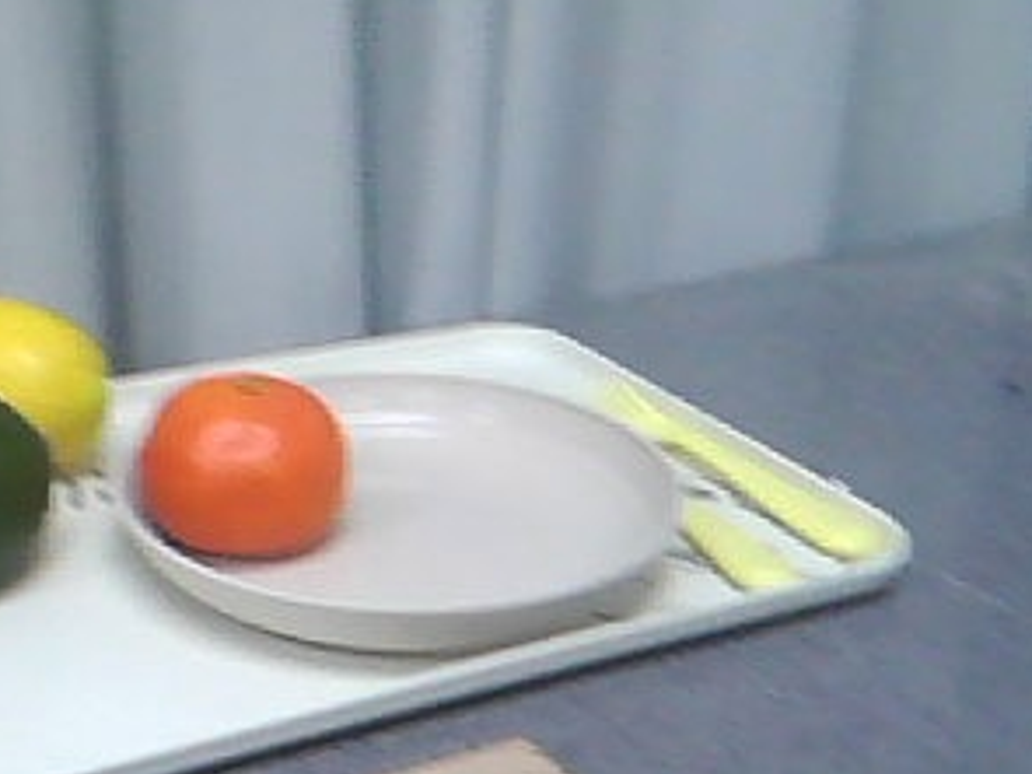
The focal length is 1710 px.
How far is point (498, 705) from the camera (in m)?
0.522
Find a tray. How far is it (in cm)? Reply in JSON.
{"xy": [82, 684], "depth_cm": 51.9}
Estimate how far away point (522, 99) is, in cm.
81.1
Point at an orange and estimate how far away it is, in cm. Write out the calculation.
Location: (246, 457)
Edges: (141, 464), (348, 464)
Span in the image = 348 − 141 = 207 px
True span ≈ 6.9 cm
Depth = focal length × true span ÷ span in the image = 1710 × 6.9 ÷ 207 = 57.0 cm
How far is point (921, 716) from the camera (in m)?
0.520
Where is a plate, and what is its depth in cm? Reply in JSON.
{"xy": [509, 520], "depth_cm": 63.0}
